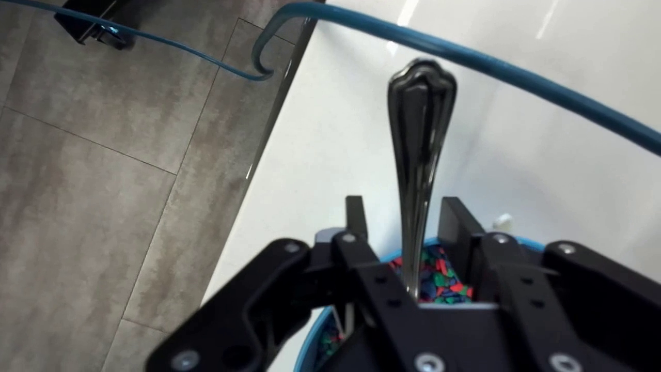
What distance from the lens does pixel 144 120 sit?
1.029 metres

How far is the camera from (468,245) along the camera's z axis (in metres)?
0.136

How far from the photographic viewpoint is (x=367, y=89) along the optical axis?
0.223 metres

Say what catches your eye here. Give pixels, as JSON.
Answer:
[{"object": "blue-green cable", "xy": [491, 62]}]

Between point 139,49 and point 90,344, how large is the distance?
871 mm

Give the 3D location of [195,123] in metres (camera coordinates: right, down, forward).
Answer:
(-0.379, -0.176, 1.045)

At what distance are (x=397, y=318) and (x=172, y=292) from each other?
1192mm

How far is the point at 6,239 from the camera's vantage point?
1051mm

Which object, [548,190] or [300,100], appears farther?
[548,190]

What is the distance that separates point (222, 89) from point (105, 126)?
1.079 feet

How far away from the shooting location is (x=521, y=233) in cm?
24.9

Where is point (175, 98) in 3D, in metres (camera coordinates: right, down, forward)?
(-0.428, -0.240, 1.028)

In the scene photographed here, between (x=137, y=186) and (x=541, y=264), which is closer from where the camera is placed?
(x=541, y=264)

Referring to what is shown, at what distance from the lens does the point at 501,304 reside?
0.098 metres

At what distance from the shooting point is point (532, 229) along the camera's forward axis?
24.9 cm

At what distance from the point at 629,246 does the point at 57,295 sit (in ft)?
4.362

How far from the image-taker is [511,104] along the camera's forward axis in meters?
0.234

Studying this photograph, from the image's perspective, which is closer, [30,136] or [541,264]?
[541,264]
